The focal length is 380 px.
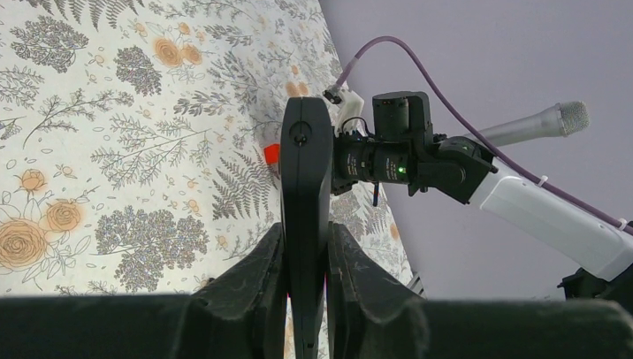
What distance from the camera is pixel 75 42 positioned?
0.394 m

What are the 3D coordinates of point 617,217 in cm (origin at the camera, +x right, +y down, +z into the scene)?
(57.3, 7.2, 71.3)

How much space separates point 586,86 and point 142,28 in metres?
0.754

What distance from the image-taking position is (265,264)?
9.6cm

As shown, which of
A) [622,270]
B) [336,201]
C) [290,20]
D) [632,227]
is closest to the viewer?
[622,270]

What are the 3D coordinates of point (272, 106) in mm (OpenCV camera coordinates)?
(-74, -123, 646)

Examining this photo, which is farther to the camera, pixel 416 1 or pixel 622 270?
pixel 416 1

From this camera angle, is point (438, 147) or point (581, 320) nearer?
point (581, 320)

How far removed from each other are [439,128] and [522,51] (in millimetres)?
217

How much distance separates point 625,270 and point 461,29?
557mm

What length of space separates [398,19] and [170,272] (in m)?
0.725

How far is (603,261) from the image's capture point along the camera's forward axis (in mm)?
427

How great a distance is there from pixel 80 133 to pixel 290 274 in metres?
0.353

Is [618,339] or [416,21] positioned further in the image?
[416,21]

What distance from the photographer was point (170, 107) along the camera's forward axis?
0.471 m

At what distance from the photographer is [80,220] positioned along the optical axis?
350 millimetres

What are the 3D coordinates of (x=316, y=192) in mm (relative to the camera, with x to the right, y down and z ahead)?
(0, 3, 95)

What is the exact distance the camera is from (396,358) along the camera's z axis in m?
0.039

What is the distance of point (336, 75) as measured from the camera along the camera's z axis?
875 mm

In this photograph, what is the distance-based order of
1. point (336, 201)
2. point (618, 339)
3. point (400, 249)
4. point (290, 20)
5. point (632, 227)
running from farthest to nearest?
point (400, 249)
point (290, 20)
point (336, 201)
point (632, 227)
point (618, 339)

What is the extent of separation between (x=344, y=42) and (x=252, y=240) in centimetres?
60.3

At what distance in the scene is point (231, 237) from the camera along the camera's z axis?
0.492 meters

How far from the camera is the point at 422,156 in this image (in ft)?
1.542
